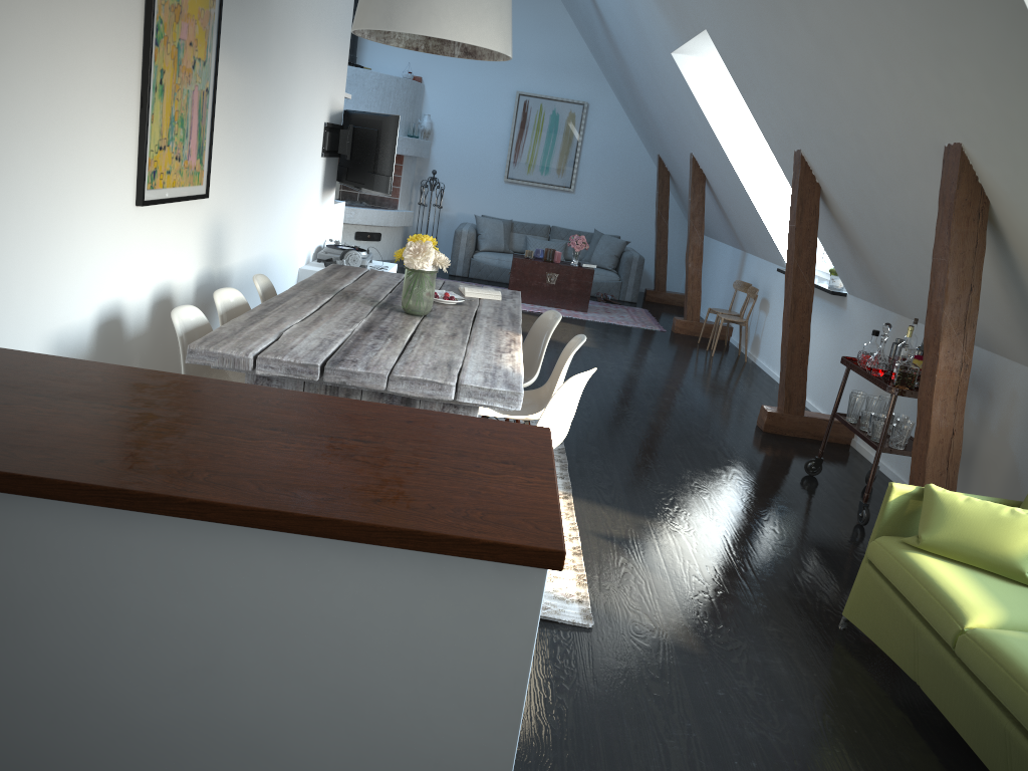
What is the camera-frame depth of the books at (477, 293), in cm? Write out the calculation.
Edges: (459, 290), (501, 295)
Real size across the line of sight ~ 23.4 cm
Size in pixels = sqrt((501 - 459)**2 + (295 - 290)**2) = 42 px
Focal length ~ 890 px
Distance = focal length * real size / size in pixels = 890 * 23.4 / 42 = 495.9 cm
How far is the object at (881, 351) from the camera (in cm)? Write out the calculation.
Edges: (891, 324), (869, 371)
Real size across the line of sight ~ 28.0 cm
Size in pixels = sqrt((891 - 869)**2 + (371 - 324)**2) = 52 px
Distance = focal length * real size / size in pixels = 890 * 28.0 / 52 = 479.2 cm
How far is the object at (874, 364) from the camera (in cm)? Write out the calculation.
Edges: (856, 363), (887, 363)
Real size across the line of sight ~ 17.2 cm
Size in pixels = 887 - 856 = 31 px
Distance = focal length * real size / size in pixels = 890 * 17.2 / 31 = 493.8 cm
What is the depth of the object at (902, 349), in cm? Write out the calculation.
Edges: (913, 320), (895, 385)
Real size across the line of sight ~ 35.4 cm
Size in pixels = sqrt((913 - 895)**2 + (385 - 320)**2) = 67 px
Distance = focal length * real size / size in pixels = 890 * 35.4 / 67 = 470.2 cm
